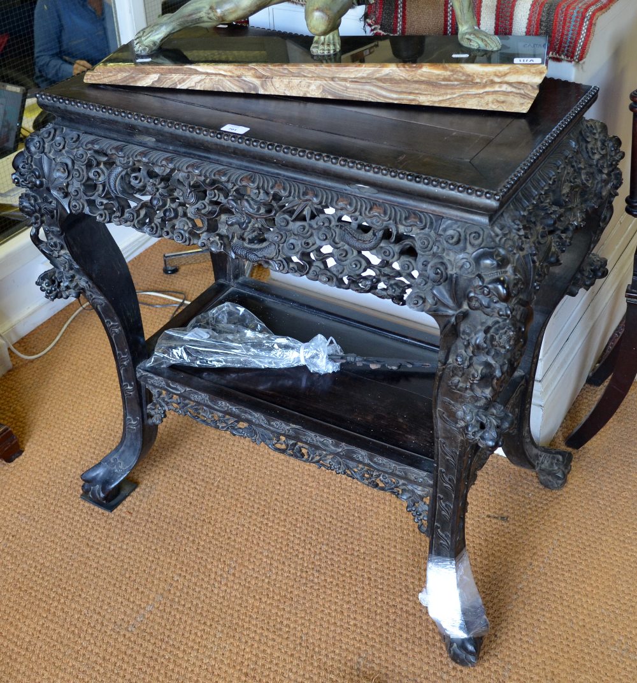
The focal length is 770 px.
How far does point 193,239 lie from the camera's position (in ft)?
3.63

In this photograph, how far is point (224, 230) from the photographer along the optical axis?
1.08 metres

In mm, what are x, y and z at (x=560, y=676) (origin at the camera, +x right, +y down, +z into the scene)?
(403, 559, 1283)

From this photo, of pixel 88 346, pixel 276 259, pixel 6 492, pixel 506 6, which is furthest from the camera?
pixel 88 346

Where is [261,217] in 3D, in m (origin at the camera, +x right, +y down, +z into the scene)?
(-0.08, -0.17, 1.04)

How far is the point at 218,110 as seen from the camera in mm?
1098

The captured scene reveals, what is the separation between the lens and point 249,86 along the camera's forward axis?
3.71ft

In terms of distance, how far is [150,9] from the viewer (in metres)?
2.15

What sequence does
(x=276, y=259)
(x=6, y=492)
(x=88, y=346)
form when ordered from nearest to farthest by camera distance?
(x=276, y=259) → (x=6, y=492) → (x=88, y=346)

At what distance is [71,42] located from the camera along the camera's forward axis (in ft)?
6.62

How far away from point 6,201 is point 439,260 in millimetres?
1475

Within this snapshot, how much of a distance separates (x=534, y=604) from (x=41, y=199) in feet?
3.62

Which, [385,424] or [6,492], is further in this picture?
[6,492]

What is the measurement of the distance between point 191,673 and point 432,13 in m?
1.22

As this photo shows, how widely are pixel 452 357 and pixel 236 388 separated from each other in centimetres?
55

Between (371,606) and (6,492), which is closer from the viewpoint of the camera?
(371,606)

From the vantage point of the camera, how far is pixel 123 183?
1131 mm

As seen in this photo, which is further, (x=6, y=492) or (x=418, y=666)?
(x=6, y=492)

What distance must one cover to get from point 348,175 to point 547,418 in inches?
36.0

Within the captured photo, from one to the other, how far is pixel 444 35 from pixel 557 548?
965 mm

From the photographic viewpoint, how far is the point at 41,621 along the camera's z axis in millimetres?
1396

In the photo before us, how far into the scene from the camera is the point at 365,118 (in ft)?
3.47

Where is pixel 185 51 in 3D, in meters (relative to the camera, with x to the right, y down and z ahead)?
(-0.21, -0.46, 1.23)
